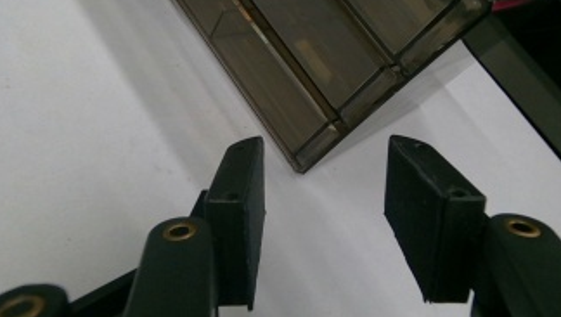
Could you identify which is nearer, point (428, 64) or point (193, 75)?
point (428, 64)

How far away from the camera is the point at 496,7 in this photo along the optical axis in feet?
0.333

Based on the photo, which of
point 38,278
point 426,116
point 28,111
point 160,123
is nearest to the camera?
point 38,278

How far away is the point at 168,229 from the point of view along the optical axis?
0.225ft

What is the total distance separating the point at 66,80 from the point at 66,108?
0.013 m

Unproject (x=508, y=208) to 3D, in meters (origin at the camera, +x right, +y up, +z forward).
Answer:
(0.153, -0.034, 0.247)

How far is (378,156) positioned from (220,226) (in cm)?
15.0

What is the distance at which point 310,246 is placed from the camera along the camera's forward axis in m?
0.157

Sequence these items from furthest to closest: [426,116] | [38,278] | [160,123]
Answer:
[426,116] → [160,123] → [38,278]

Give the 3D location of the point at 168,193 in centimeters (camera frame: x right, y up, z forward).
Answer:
(-4.1, -1.3, 13.9)

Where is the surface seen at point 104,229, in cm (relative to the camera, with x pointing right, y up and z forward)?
(-5.6, -2.3, 12.3)

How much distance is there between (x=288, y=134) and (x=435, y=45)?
0.243 feet

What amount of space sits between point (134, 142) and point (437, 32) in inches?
4.41

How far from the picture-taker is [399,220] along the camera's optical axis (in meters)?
0.091

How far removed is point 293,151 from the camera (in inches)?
6.62

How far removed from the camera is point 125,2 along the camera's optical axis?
0.173m

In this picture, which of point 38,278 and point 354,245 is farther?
point 354,245

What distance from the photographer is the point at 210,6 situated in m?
0.174

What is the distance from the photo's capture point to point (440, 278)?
7.5cm

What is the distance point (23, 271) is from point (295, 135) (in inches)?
4.13

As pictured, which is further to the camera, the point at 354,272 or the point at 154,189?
the point at 354,272

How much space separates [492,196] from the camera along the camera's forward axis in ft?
0.804

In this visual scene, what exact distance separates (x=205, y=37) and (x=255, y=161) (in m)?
0.117
